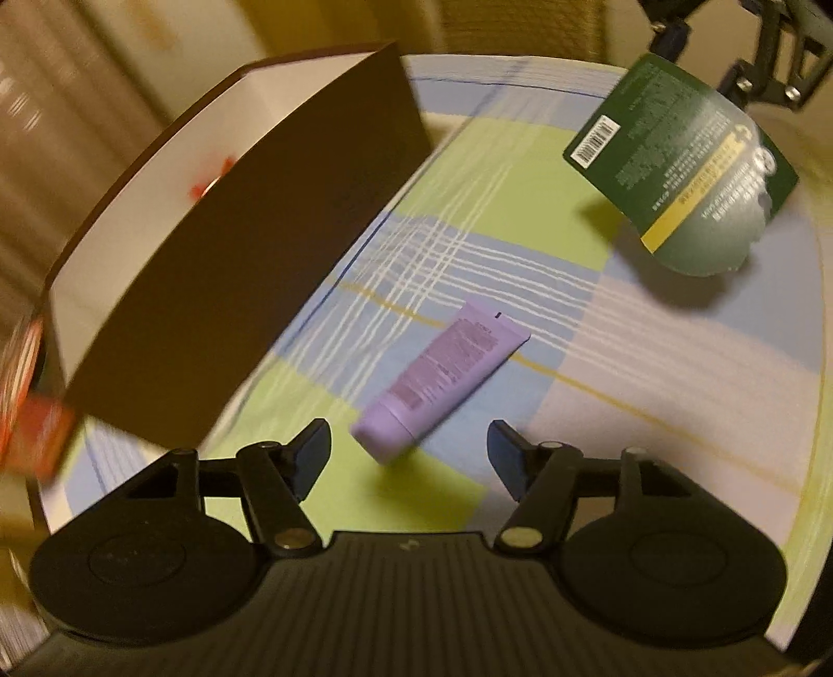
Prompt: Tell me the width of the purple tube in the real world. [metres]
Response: approx. 0.034 m

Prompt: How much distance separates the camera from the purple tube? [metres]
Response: approx. 0.195 m

